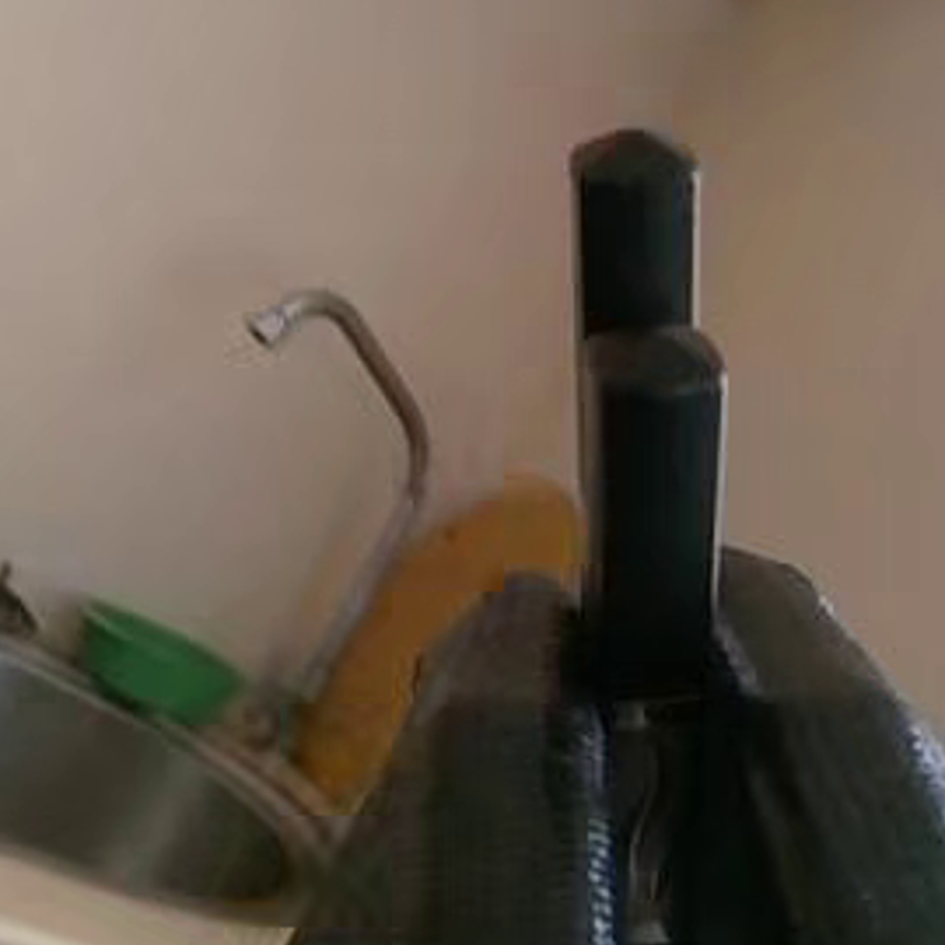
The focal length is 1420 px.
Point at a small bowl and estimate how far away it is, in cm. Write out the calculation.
Pixel: (141, 659)
Opposite edges: (86, 635), (224, 704)
Size in the image = sqrt((224 - 86)**2 + (704 - 635)**2) = 154 px
Physical size ~ 10.9 cm
Depth = focal length * physical size / size in the image = 1420 * 10.9 / 154 = 100.5 cm
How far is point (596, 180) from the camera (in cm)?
8.9
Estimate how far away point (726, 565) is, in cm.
9.3
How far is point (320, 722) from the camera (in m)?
1.01
